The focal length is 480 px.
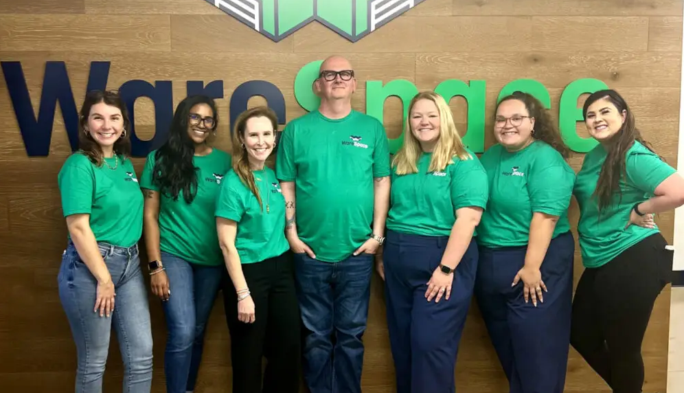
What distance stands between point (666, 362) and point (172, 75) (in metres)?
3.22

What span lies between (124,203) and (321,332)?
1.08m

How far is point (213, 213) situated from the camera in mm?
2238

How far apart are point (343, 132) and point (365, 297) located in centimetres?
83

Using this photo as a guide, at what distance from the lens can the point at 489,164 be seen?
2316 mm

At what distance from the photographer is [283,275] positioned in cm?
214

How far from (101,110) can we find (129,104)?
51 centimetres

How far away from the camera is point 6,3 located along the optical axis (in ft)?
7.92

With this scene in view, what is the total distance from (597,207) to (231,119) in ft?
6.03

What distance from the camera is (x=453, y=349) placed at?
2150 mm

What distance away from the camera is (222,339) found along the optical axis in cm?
262

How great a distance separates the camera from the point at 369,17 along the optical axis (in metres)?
2.50

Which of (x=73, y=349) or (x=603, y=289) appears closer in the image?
(x=603, y=289)

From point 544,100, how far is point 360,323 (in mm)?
1533

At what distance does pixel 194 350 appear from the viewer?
243 centimetres

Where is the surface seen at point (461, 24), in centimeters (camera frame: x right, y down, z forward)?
(64, -92, 253)

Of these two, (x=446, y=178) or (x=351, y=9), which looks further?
(x=351, y=9)

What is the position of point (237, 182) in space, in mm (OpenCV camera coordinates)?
(-444, -60, 2031)

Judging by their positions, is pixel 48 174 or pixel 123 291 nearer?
pixel 123 291

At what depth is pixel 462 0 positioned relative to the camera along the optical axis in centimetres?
252

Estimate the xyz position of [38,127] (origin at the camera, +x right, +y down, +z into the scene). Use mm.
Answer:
(-1569, -357, 2466)
